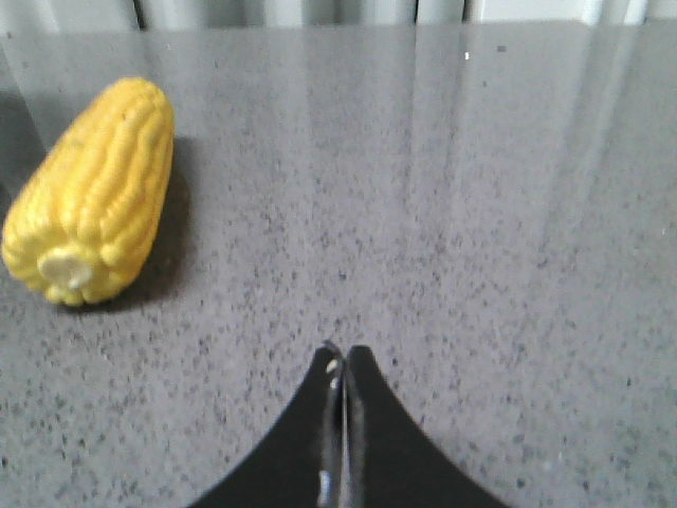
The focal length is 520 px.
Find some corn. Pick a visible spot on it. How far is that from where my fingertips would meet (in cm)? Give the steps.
Where the fingertips would meet: at (345, 383), depth ≈ 11.7 cm
Corn: at (80, 224), depth ≈ 18.2 cm
Ahead = object depth − fingertip depth = 18.2 − 11.7 = 6.5 cm
Right of the fingertips ≈ -9.2 cm
Down from the fingertips ≈ -3.8 cm
Straight-line distance = √(ahead² + right² + down²) = √(6.5² + (-9.2)² + (-3.8)²) = 11.9 cm
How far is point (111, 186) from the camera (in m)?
0.196
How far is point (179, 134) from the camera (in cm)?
34.1
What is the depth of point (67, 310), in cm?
20.4
